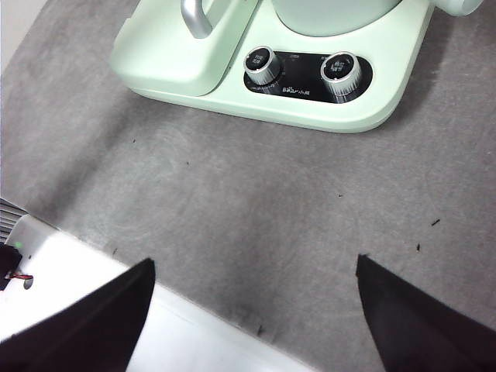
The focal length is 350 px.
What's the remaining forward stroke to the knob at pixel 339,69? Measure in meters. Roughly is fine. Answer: 0.22
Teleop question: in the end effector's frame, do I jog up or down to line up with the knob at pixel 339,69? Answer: up
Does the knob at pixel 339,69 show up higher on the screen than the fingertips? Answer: yes
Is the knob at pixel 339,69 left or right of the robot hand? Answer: right
